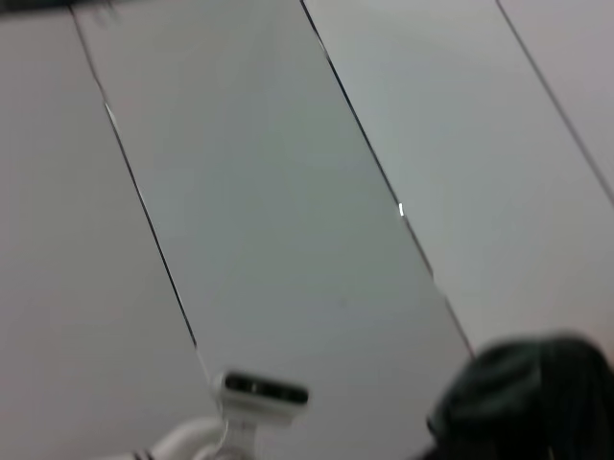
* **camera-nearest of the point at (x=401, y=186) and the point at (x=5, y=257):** The point at (x=5, y=257)
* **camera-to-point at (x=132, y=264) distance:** 82.0 cm
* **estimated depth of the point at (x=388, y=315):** 88.3 cm
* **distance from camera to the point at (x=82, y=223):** 81.9 cm
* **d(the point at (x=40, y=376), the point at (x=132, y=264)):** 18.3 cm
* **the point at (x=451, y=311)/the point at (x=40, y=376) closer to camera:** The point at (x=40, y=376)
